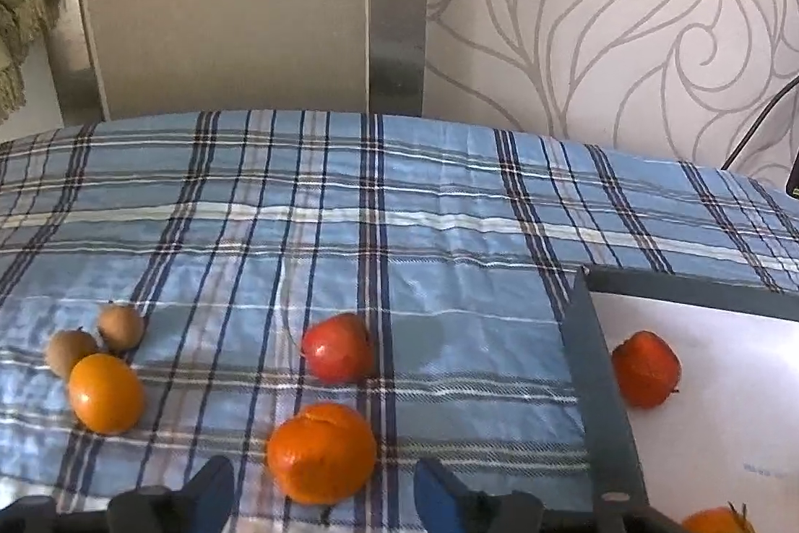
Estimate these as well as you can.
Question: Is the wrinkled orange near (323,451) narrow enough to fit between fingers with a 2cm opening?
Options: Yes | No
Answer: No

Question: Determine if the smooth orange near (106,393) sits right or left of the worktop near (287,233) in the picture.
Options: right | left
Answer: left

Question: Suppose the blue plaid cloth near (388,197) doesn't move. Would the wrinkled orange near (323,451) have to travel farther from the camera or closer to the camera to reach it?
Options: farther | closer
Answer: farther

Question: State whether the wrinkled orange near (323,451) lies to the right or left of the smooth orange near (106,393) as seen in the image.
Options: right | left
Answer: right

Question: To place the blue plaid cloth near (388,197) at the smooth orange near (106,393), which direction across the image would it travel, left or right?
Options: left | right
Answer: left

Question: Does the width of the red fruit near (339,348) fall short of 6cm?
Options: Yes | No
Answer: Yes

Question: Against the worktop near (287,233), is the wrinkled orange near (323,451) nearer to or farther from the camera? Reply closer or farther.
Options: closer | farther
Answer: closer

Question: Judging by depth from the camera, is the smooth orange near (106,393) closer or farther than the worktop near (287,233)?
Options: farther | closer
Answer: closer

